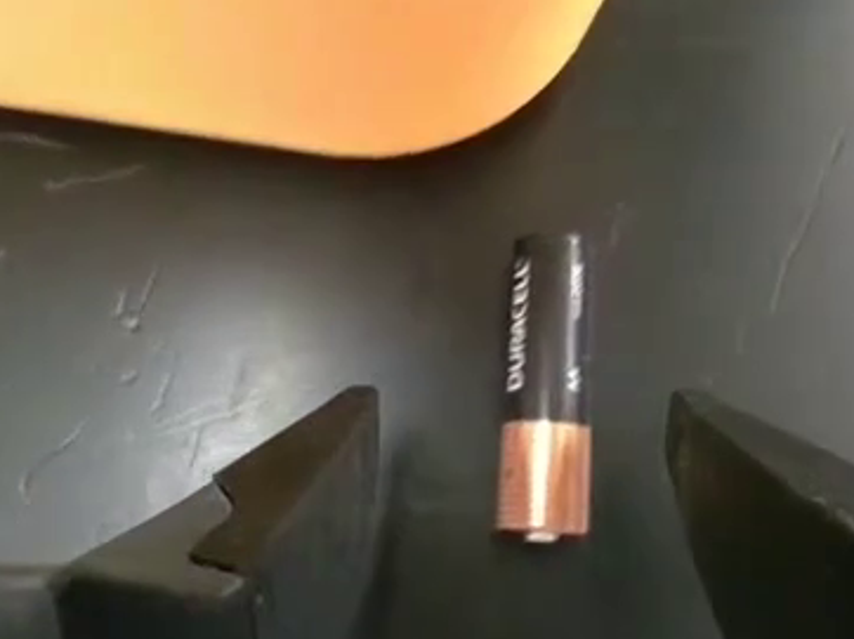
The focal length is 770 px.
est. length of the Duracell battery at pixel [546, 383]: 54 millimetres
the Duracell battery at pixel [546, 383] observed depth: 132 millimetres
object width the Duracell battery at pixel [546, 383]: 14 millimetres
